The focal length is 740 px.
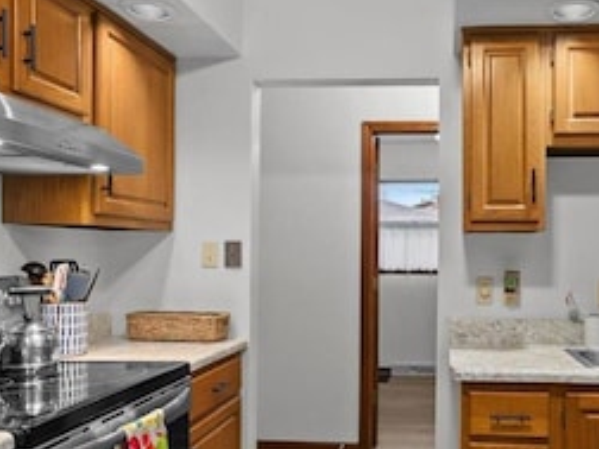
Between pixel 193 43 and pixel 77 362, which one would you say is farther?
pixel 193 43

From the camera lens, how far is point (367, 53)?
3.19 meters

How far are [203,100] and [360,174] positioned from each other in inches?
57.3

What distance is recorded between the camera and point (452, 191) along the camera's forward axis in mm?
3023

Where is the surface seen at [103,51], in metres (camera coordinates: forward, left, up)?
(2.79, 0.67, 0.61)

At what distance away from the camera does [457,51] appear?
3.04 metres

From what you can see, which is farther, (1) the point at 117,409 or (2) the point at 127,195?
(2) the point at 127,195

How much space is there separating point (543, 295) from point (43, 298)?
1881mm

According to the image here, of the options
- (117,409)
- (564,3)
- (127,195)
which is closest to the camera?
(117,409)

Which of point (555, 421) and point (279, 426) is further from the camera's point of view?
point (279, 426)

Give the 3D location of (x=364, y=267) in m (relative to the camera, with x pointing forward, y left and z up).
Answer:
(4.57, -0.42, -0.27)

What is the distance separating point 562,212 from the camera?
9.66 ft

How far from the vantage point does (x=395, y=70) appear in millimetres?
3137

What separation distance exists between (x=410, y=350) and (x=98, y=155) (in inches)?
221

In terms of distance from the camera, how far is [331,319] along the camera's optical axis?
4.60 meters

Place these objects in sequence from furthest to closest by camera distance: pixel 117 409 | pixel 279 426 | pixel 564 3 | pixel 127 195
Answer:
1. pixel 279 426
2. pixel 127 195
3. pixel 564 3
4. pixel 117 409

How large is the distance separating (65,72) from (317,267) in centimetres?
237

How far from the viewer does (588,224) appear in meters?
2.92

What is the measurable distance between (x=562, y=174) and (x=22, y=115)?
2008mm

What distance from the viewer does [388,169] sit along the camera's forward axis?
25.1 feet

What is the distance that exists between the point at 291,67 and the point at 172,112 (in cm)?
56

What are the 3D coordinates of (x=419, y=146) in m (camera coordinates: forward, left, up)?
(7.50, -1.26, 0.80)

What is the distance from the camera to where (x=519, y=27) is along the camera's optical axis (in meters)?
2.70
